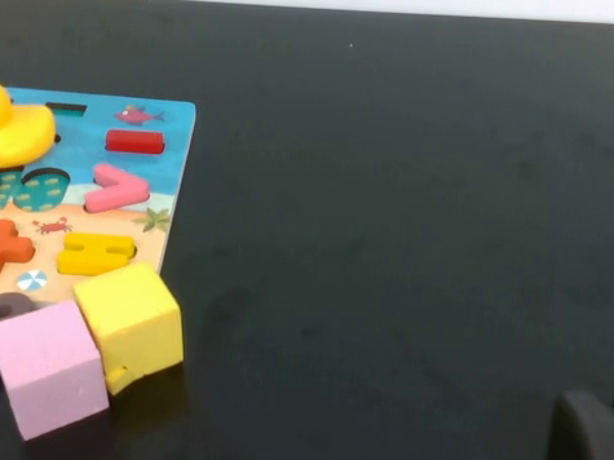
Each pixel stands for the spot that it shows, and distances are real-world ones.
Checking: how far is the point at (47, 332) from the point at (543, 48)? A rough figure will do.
Roughly 17 in
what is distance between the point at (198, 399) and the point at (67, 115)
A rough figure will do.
Roughly 8 in
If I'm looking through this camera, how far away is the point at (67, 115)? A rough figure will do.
Roughly 18 in
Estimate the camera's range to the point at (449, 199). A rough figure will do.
Roughly 17 in
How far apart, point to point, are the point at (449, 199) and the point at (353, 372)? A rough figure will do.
Roughly 5 in
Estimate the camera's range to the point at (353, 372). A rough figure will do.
Roughly 14 in
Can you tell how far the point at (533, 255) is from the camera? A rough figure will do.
Roughly 16 in
